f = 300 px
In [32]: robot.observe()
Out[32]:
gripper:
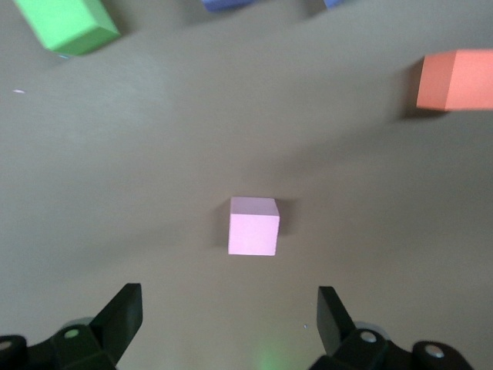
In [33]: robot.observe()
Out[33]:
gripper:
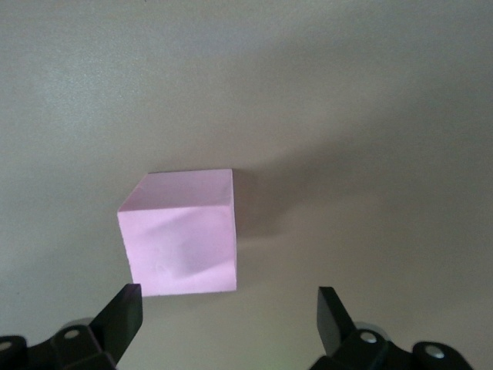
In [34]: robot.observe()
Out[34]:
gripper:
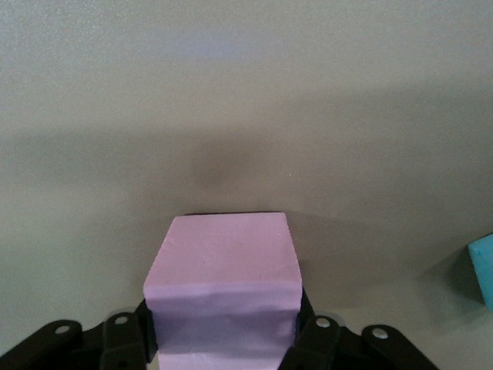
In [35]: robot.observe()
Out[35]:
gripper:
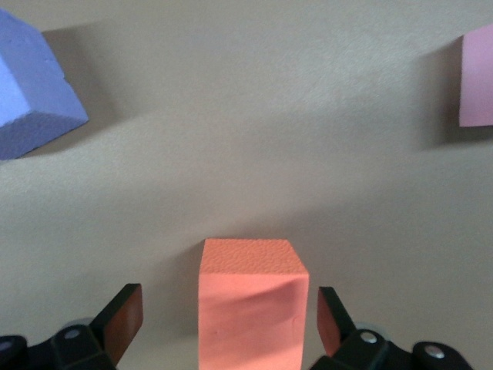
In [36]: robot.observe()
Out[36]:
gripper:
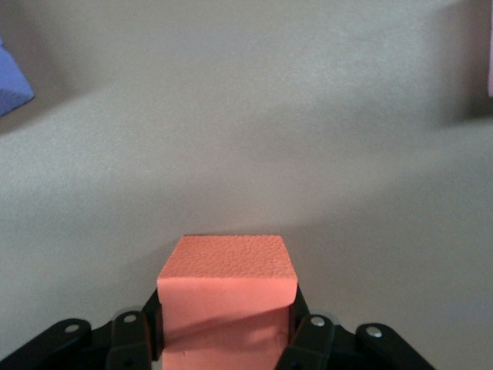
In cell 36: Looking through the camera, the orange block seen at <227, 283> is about 12.3 cm away.
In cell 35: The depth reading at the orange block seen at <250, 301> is 15.6 cm.
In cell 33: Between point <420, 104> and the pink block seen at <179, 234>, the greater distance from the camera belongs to point <420, 104>.
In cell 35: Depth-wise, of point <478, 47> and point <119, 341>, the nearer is point <119, 341>.
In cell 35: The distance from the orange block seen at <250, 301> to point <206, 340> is 3.2 cm.
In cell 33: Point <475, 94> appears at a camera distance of 19.8 cm.
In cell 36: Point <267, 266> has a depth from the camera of 13.6 cm.
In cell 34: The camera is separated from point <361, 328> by 21.0 cm.
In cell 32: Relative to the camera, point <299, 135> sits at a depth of 40.7 cm.
